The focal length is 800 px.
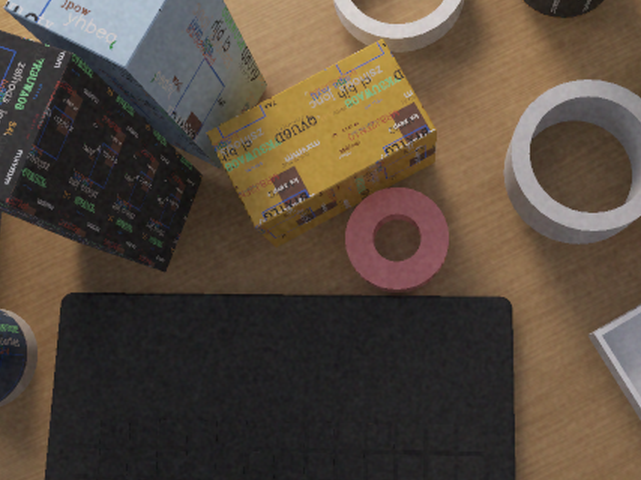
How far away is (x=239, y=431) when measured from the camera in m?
0.52

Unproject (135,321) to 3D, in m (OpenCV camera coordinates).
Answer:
(-0.122, 0.054, 0.543)

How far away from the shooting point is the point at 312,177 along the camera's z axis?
48.3cm

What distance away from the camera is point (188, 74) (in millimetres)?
451

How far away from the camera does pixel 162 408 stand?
0.53 meters

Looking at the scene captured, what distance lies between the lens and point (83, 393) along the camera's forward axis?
539 millimetres

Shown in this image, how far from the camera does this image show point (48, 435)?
53.9 centimetres

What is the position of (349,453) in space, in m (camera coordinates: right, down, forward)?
(0.019, 0.136, 0.511)

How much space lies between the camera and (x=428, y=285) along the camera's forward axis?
535 mm

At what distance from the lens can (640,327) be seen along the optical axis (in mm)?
510

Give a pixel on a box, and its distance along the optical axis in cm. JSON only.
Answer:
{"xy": [326, 144], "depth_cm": 48.6}

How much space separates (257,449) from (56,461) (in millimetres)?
131
